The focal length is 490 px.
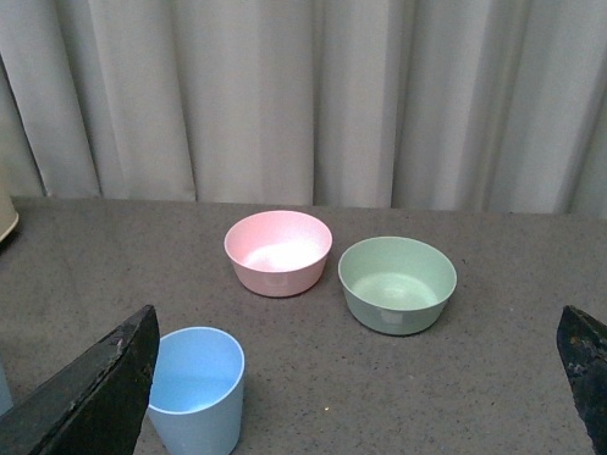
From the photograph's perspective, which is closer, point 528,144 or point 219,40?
point 219,40

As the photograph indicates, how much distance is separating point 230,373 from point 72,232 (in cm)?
37.4

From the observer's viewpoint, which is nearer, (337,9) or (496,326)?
(496,326)

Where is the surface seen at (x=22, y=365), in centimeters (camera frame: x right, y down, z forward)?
(-26.3, 12.9, 45.9)

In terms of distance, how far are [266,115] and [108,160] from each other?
24.9 centimetres

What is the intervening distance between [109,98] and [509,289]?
1.770 ft

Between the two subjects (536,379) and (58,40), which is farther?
(58,40)

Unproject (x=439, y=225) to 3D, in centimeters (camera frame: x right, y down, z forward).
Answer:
(18.4, -0.4, 65.9)

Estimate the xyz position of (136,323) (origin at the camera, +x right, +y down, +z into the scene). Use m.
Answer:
(-0.031, 0.018, 0.091)

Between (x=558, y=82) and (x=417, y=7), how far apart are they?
20.7cm

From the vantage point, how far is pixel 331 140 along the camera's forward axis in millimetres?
682

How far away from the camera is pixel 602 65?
57.7cm

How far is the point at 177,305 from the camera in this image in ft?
1.725

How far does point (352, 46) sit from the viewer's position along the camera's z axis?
1.943ft

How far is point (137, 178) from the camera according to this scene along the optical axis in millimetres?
698

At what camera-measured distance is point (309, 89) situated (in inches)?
24.69

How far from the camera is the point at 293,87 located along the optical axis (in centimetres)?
61.5

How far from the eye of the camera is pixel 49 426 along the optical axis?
0.067 meters

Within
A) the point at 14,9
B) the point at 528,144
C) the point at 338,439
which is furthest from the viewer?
the point at 528,144

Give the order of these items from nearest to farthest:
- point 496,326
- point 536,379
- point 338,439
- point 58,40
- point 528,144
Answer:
1. point 338,439
2. point 536,379
3. point 496,326
4. point 58,40
5. point 528,144

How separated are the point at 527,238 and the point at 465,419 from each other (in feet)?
1.019

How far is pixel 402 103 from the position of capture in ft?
2.114

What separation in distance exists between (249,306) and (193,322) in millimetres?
60
